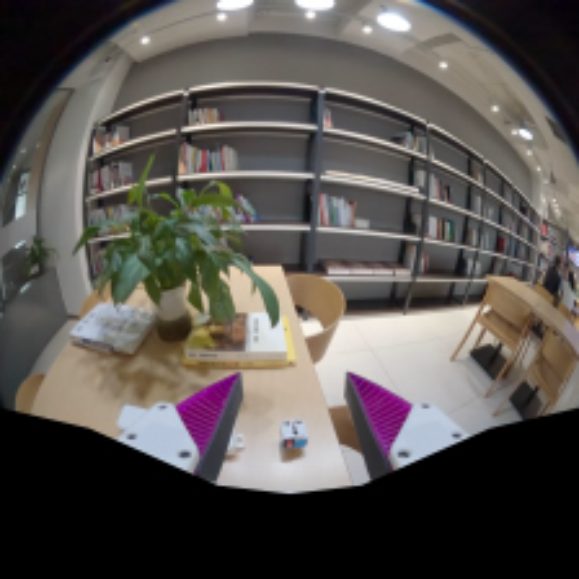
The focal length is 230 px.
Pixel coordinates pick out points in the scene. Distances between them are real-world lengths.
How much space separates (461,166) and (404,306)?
192.2cm

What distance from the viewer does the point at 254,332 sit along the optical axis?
0.466m

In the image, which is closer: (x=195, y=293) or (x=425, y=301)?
(x=195, y=293)

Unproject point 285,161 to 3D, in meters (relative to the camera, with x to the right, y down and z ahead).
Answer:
(-0.038, -1.097, 1.733)

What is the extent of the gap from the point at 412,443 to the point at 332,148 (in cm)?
211.6

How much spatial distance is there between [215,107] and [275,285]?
1822 mm

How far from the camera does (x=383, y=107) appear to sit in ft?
4.378

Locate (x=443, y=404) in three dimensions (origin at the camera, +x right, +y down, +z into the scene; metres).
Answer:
(0.969, 0.732, 1.028)

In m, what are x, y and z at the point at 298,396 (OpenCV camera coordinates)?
(0.015, 0.187, 0.361)

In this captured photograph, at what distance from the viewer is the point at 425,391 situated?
116.1cm

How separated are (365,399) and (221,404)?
3.25 inches

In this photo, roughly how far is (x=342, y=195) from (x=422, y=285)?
1.475m

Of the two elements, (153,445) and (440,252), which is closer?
(153,445)

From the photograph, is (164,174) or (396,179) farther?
(396,179)

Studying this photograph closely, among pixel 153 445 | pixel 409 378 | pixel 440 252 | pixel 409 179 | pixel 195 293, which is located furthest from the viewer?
pixel 440 252

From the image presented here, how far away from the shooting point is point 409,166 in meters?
1.814

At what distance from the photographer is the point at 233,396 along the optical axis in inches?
5.09

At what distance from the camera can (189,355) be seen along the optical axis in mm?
394

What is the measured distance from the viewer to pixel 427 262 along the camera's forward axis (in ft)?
6.974

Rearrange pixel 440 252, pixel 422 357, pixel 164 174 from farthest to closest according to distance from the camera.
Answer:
1. pixel 440 252
2. pixel 164 174
3. pixel 422 357

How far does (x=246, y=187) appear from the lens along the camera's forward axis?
179.0 cm

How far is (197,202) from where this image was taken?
383 millimetres

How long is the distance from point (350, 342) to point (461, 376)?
976 mm
